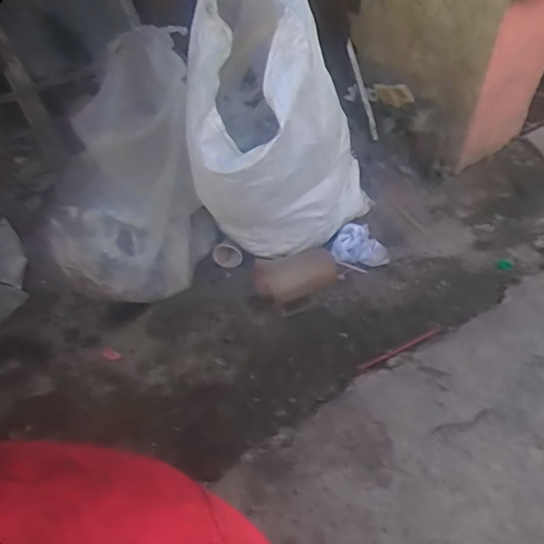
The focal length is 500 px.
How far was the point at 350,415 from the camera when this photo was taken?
102.3 cm

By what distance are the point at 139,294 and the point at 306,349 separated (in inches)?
17.87

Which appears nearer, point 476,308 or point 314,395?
point 314,395

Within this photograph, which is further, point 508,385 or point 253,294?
point 253,294

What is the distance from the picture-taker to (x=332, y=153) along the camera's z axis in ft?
3.754

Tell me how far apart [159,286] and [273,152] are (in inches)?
20.84

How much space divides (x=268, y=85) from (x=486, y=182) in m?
1.281

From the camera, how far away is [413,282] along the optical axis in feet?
4.655

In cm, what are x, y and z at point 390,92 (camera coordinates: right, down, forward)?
(45.0, -68.2, 191.2)

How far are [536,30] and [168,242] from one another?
134.2 centimetres

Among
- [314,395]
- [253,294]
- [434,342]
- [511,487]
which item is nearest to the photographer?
[511,487]

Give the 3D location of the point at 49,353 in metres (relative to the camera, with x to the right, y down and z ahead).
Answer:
(-0.553, 0.203, 1.252)

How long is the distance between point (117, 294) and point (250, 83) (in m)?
0.645

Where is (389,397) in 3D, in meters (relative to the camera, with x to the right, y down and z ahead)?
(0.249, 0.266, 1.063)

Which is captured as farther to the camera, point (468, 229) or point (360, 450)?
point (468, 229)

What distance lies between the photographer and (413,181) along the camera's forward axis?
1829 mm

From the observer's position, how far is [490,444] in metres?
0.966

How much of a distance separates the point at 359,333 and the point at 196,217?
1.800 ft

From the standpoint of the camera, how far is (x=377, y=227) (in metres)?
1.727

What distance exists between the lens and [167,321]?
126.0 cm

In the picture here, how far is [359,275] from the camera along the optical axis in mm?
1457

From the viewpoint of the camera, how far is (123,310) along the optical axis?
1.317 metres

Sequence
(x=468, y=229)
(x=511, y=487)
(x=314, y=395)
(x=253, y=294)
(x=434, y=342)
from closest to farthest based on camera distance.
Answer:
(x=511, y=487) < (x=314, y=395) < (x=434, y=342) < (x=253, y=294) < (x=468, y=229)
